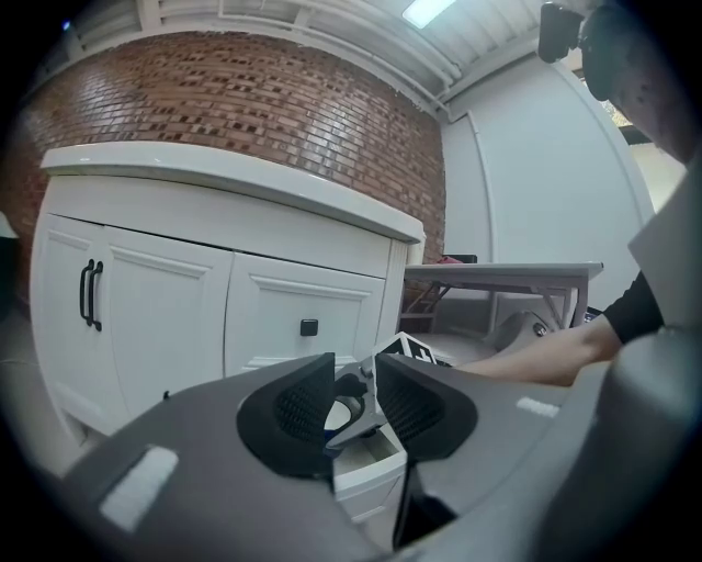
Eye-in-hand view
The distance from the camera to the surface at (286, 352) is 0.27 metres.
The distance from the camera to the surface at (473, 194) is 1.12 metres.
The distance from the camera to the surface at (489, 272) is 0.44 metres.
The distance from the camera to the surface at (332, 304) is 0.31 metres.
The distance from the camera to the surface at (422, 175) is 1.17 metres.
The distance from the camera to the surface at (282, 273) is 0.26 metres.
